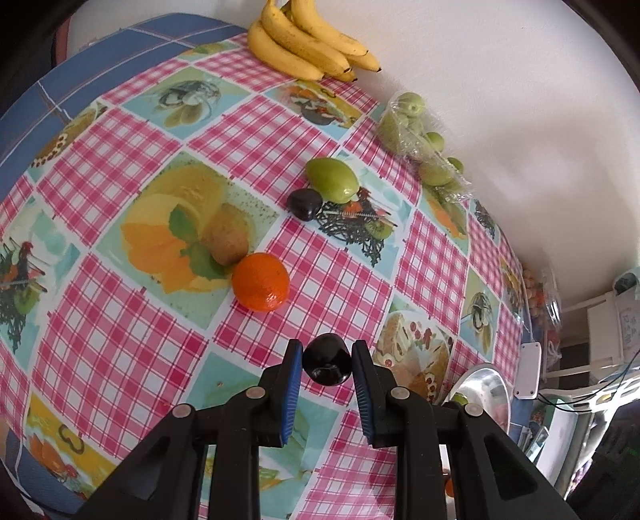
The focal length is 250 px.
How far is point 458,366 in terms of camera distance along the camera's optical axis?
0.268 metres

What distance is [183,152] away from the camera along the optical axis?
175 millimetres

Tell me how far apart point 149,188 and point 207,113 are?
4.35 inches

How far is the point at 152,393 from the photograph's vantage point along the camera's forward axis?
12.5 cm

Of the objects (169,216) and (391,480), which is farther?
(391,480)

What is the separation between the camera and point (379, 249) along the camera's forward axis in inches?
9.89

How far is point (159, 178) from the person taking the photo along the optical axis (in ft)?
0.529

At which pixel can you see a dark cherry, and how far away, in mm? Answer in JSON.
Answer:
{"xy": [326, 360], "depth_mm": 118}

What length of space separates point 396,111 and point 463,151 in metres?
0.204

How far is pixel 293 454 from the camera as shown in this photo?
0.518ft

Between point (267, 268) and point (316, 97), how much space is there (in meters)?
0.283

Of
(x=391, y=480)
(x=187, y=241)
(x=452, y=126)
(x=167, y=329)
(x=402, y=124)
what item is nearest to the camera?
(x=167, y=329)

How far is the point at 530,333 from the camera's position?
1.275 feet

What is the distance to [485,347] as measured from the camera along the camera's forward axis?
1.015 ft

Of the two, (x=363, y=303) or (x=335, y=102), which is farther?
(x=335, y=102)

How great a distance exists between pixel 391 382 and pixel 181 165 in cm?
22.5

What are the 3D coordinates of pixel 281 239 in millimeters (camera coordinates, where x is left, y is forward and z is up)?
(36, 203, 36)

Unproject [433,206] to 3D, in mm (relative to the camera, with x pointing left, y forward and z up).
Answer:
(-157, 318, 108)
